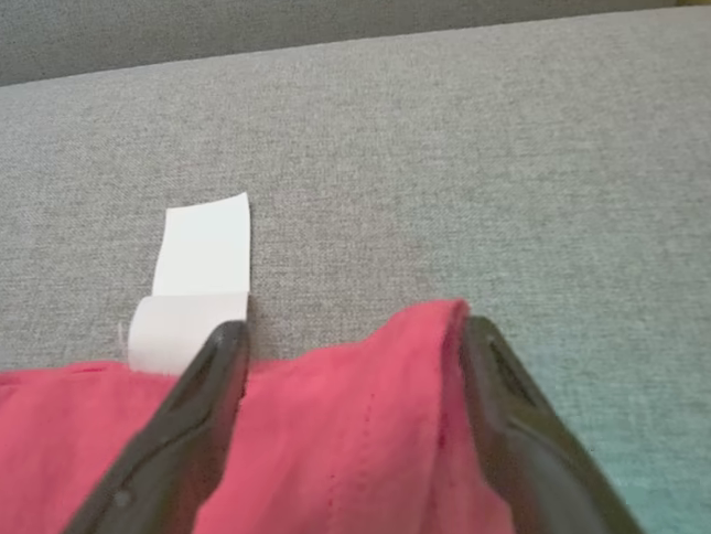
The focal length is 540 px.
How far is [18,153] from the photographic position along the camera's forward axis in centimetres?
18.2

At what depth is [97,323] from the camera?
138 mm

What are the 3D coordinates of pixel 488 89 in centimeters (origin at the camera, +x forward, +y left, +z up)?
(17.6, -4.2, 5.6)

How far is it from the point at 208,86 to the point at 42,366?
0.11 meters

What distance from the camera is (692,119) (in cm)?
16.0

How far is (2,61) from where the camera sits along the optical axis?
12.71 inches

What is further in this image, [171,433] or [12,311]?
[12,311]

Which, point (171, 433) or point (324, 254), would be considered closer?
point (171, 433)

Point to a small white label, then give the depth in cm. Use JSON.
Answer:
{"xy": [201, 270], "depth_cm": 14.5}

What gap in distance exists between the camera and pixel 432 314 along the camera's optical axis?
0.394 feet

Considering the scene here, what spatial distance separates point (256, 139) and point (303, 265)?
2.09 inches

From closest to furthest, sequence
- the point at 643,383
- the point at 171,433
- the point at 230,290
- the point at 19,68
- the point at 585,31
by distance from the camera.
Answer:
the point at 171,433 < the point at 643,383 < the point at 230,290 < the point at 585,31 < the point at 19,68

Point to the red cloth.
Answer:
(344, 469)

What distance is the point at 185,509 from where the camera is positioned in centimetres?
7.4

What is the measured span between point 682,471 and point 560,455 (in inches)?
2.15

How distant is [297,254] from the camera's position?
145mm

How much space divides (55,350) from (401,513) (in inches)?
3.75

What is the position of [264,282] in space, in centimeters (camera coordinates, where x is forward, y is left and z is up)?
(14.1, 2.4, -0.4)

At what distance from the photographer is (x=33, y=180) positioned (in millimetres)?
172
